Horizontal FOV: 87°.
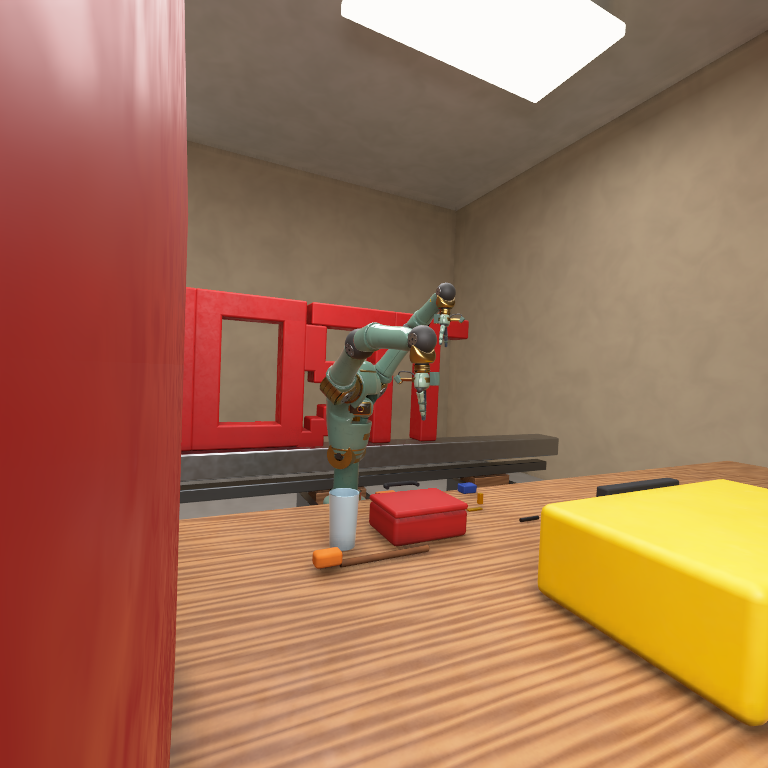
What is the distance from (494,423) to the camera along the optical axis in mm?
6034

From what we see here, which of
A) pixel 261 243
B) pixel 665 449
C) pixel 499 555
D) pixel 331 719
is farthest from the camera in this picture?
pixel 261 243

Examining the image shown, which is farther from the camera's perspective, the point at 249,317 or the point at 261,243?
the point at 261,243

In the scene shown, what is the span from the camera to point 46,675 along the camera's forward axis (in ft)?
0.091

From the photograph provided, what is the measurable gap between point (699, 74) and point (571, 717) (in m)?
5.284

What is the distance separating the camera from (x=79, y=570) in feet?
0.117

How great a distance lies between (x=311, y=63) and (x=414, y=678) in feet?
15.766

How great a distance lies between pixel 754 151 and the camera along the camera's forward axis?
10.848 feet

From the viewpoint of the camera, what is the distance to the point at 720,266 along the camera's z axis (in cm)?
349.9

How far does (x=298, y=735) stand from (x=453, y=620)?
0.317m

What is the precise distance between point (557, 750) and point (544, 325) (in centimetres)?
526.9

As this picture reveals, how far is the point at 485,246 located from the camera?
20.764ft

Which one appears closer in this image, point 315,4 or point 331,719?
point 331,719

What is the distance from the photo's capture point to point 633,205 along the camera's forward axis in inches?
165.66

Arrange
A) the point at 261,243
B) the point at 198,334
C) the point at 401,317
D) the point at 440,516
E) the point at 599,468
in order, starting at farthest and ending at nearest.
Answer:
the point at 261,243 → the point at 599,468 → the point at 401,317 → the point at 198,334 → the point at 440,516

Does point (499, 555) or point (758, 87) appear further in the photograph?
point (758, 87)

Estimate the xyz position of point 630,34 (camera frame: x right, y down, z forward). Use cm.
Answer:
(206.1, -292.2, 334.8)

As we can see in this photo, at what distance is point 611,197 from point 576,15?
6.491 ft

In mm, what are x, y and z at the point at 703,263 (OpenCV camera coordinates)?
(2885, -1088, 3616)

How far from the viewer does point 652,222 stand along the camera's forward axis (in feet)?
13.217

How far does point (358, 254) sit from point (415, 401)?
3.924 meters

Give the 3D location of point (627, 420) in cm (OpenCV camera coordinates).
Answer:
(255.7, 38.3, 420.4)

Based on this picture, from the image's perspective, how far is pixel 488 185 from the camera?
6077 millimetres
